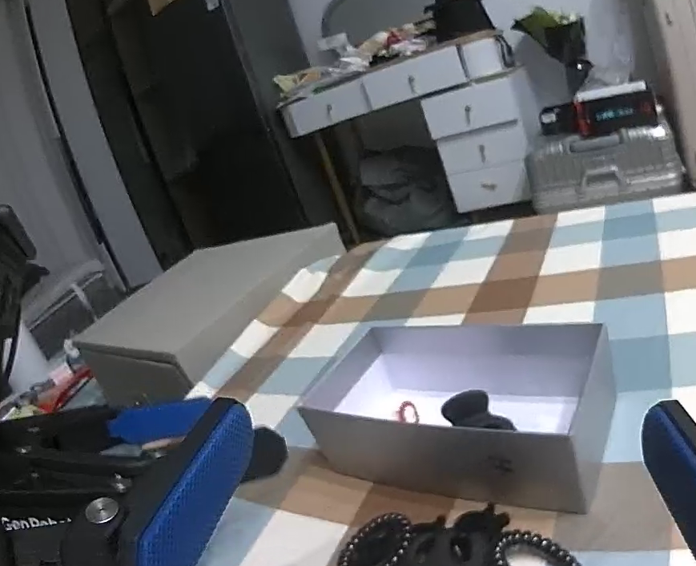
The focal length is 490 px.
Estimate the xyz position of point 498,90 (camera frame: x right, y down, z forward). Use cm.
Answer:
(50.6, -67.2, 157.2)

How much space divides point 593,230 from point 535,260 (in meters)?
0.09

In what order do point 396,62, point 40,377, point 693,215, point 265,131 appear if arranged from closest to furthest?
1. point 693,215
2. point 40,377
3. point 396,62
4. point 265,131

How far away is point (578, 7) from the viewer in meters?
1.64

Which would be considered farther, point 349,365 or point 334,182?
point 334,182

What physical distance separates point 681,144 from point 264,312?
143.9cm

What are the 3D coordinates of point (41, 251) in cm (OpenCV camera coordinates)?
(-220.4, -19.1, 301.2)

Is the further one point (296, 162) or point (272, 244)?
point (296, 162)

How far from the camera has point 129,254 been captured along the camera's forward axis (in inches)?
124.22

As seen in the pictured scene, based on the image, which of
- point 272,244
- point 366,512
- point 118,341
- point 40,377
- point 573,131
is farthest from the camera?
point 573,131

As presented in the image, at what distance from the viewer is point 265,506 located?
1.112ft

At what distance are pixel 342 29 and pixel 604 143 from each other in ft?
4.62

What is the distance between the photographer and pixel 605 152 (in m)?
1.26

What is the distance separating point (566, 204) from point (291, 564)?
1.39m

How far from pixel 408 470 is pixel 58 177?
3.63 meters

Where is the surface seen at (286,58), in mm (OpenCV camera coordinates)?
(-332, -1056, 2191)

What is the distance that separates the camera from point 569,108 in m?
1.42

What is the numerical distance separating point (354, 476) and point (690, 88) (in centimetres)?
154.8

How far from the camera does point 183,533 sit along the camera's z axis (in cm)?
8.1

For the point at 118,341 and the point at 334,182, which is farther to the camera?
the point at 334,182

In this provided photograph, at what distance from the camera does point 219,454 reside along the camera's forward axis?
100mm

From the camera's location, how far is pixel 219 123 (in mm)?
2195

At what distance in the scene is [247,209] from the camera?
7.763ft
